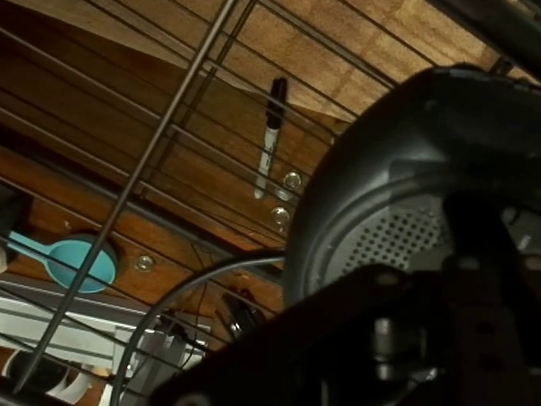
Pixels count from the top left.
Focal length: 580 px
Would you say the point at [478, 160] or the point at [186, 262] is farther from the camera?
The point at [186, 262]
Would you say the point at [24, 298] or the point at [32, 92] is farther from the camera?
The point at [24, 298]
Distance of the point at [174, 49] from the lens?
Roughly 0.530 m
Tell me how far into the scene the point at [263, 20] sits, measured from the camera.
Roughly 0.497 m
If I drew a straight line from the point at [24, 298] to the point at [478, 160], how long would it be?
Roughly 0.632 m
